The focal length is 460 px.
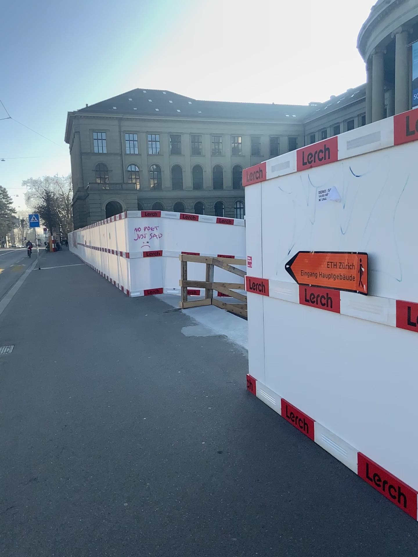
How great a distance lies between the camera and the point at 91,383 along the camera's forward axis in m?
4.83

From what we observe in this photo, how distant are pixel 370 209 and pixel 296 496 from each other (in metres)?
1.70

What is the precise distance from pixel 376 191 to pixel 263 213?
4.70ft

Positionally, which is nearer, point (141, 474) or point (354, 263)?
point (354, 263)

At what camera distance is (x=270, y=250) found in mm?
3855

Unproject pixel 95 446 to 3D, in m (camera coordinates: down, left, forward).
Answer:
(1.28, 0.83, 3.41)

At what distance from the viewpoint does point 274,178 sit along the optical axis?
12.2ft

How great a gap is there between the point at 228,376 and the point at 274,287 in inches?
60.4

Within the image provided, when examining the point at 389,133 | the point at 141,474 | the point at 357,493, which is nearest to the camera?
the point at 389,133

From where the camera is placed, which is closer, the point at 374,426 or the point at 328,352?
the point at 374,426

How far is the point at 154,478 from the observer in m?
2.94

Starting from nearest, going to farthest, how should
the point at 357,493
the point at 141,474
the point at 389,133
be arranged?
the point at 389,133 → the point at 357,493 → the point at 141,474

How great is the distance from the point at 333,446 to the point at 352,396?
47cm

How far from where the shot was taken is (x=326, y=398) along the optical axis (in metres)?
3.19

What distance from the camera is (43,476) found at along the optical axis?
9.96 ft

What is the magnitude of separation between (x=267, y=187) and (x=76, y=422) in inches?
99.0

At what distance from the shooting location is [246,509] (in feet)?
8.40

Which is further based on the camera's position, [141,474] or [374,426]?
[141,474]

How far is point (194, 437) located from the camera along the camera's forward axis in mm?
3475

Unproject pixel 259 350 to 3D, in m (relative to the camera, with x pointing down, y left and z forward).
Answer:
(0.71, -0.46, 4.19)

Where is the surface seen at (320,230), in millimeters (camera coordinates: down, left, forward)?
(-286, -766, 3160)

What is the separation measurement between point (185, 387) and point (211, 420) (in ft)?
2.85

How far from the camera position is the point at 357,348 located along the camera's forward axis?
9.23ft
